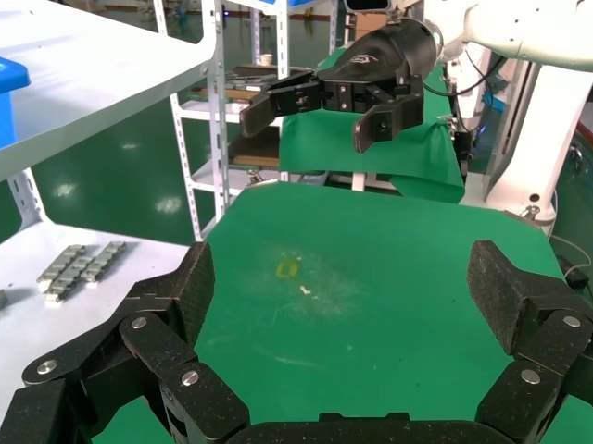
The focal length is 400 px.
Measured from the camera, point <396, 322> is 56 centimeters away.
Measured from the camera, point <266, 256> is 68 centimeters away.
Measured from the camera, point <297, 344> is 52 centimeters away.
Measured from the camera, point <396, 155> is 145 centimeters away.
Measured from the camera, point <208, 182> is 192 centimeters away.
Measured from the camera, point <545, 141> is 177 centimeters away.
